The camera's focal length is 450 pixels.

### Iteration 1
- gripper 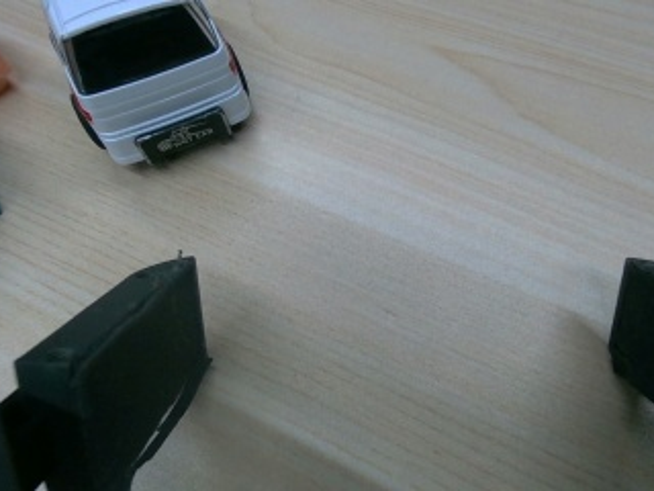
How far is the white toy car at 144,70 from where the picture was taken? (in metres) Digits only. 0.107
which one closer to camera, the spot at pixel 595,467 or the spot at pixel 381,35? spot at pixel 595,467
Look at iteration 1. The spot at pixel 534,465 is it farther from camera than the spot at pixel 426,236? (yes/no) no
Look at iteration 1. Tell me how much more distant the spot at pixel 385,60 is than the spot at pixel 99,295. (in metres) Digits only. 0.032

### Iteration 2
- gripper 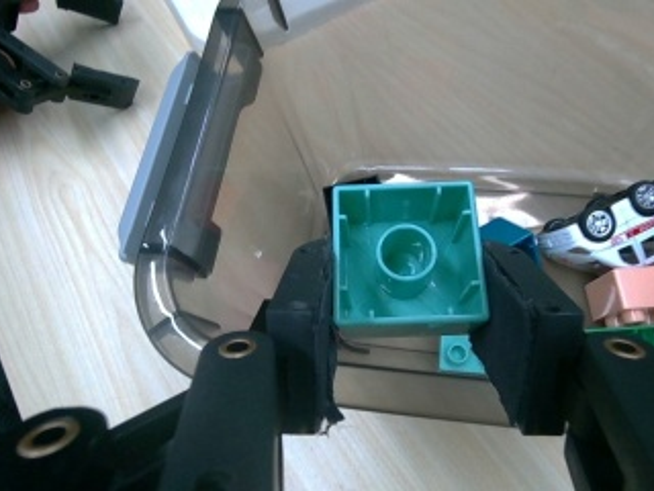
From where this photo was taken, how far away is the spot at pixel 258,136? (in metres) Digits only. 0.194
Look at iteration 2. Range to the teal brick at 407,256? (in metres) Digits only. 0.108

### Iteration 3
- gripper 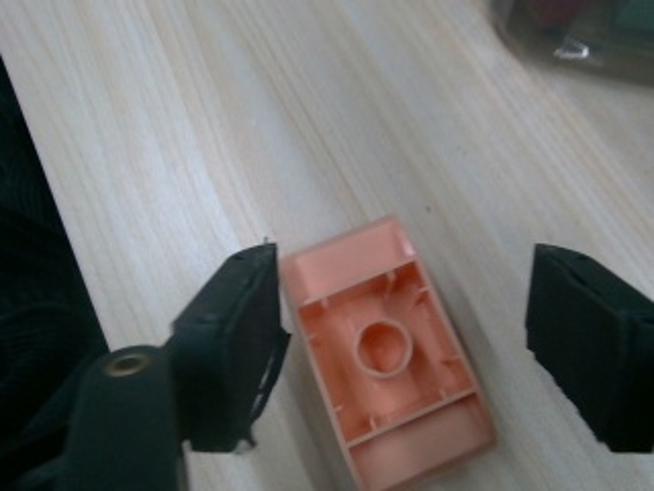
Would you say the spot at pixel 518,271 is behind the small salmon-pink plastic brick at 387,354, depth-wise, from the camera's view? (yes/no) yes
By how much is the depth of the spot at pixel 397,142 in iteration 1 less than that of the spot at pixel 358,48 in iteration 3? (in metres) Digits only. 0.022
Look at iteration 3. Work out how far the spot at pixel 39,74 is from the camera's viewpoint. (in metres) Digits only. 0.154
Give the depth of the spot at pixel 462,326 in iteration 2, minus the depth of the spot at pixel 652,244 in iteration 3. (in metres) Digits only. -0.030
